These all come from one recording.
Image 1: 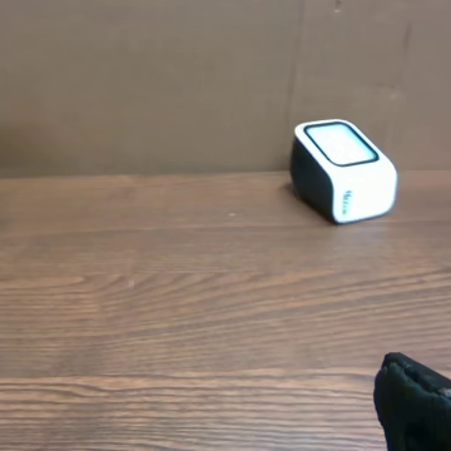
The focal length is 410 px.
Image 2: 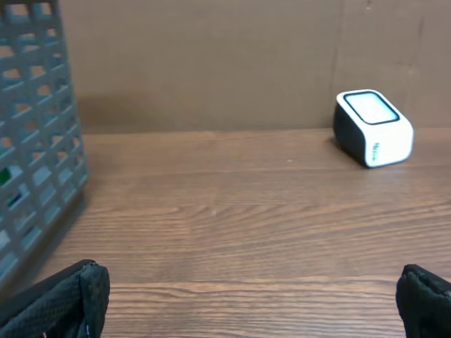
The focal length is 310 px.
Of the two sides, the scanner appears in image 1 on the right.
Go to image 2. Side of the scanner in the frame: right.
